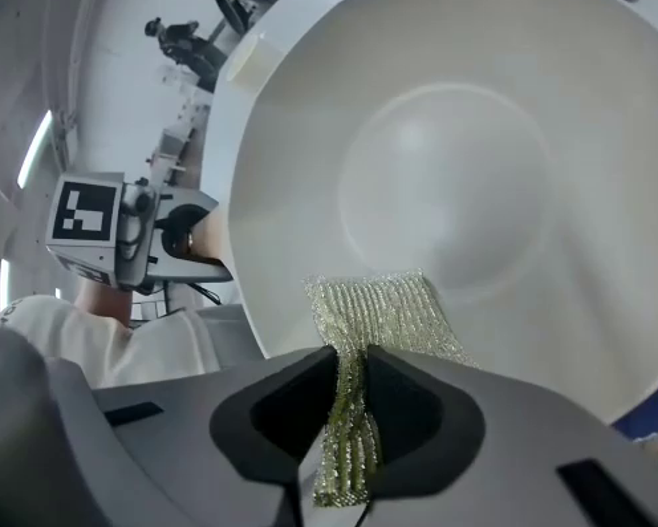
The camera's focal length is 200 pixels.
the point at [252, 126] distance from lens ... 0.170 m
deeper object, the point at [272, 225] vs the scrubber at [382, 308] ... The point at [272, 225]
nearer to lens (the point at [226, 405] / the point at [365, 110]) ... The point at [226, 405]
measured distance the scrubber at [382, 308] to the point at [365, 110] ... 0.193 m
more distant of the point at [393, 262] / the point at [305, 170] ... The point at [305, 170]
